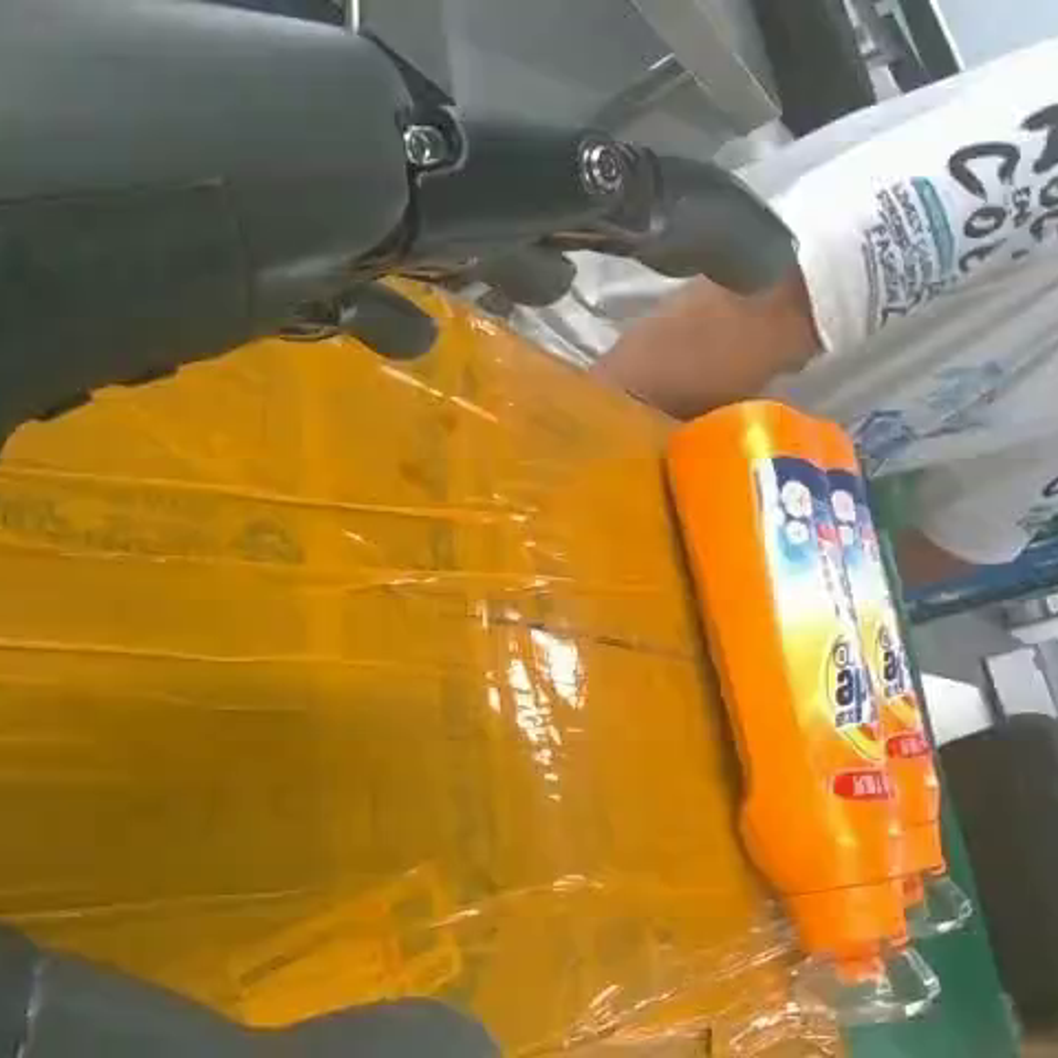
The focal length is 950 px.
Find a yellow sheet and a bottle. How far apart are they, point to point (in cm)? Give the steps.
Yellow sheet: at (327, 748), depth ≈ 27.3 cm
Bottle: at (821, 825), depth ≈ 42.9 cm
Gap across the image ≈ 19.6 cm
Depth gap = 42.9 - 27.3 = 15.6 cm
Straight-line distance = sqrt(gap across the image^2 + depth gap^2) = sqrt(19.6^2 + 15.6^2) = 25.1 cm
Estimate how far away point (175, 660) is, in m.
0.243
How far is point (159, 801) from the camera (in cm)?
22.8
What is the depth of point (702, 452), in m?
0.495
